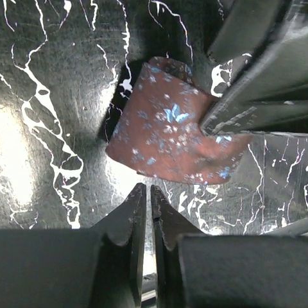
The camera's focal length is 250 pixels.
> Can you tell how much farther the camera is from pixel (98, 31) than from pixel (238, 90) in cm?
Looks like 6.1 cm.
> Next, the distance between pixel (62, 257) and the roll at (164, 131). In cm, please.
13.2 cm or so.
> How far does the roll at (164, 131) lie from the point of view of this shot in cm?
The camera is 16.3 cm from the roll at (164, 131).
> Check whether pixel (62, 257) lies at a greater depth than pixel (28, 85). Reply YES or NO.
NO.
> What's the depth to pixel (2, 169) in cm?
It's 19.6 cm away.
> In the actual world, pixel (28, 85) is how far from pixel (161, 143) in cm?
~11.2 cm
